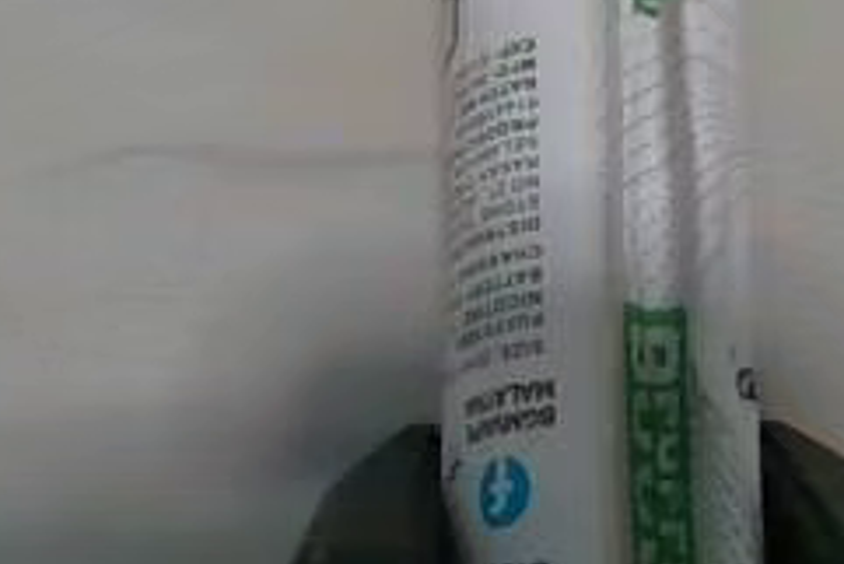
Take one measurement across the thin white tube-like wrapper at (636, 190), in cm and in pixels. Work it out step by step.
Actual size: about 2.1 cm
Endpoints: (445, 201), (742, 185)
Apparent size = sqrt((742 - 445)^2 + (201 - 185)^2) = 297 px
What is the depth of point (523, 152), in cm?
9.6
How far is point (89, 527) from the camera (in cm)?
11.0
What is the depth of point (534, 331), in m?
0.092
